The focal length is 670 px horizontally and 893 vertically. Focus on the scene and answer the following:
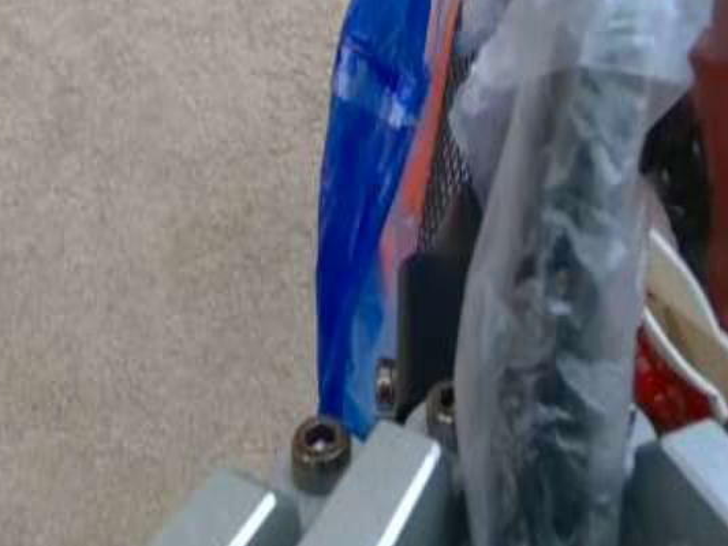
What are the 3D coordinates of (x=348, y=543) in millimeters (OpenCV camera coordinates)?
(-2, 24, 80)

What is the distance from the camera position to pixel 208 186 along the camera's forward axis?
0.437 metres

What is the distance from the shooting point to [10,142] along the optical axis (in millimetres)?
413

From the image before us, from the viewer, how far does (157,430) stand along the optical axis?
0.418m

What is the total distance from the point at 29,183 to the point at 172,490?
162mm

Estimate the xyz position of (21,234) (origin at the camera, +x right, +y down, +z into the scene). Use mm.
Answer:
(-200, -18, 410)

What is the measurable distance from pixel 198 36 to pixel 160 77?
32mm

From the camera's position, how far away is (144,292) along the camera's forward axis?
1.386ft

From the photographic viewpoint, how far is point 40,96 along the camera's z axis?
41.9cm

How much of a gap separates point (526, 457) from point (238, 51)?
401 millimetres

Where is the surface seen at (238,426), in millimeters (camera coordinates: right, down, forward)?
(-77, 71, 429)

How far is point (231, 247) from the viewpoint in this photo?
0.437 metres

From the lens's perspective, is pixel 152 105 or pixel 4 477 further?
pixel 152 105

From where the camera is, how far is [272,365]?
437mm

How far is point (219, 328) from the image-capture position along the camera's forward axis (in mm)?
431

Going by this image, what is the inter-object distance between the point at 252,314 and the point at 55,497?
0.441 feet

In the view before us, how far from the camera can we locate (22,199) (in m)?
0.412

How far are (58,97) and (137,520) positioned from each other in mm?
198

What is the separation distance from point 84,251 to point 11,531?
12.4 centimetres
